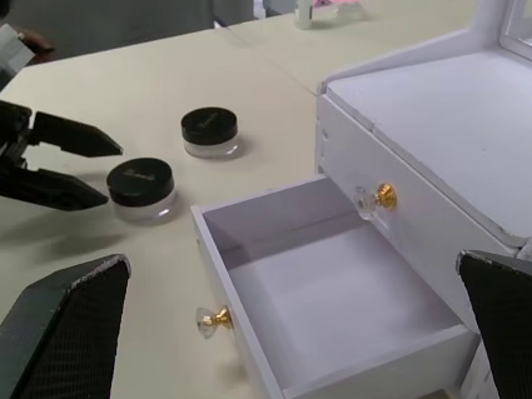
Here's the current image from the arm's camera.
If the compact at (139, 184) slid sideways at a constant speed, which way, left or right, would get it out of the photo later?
right
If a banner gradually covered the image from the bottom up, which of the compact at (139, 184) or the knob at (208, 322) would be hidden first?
the knob
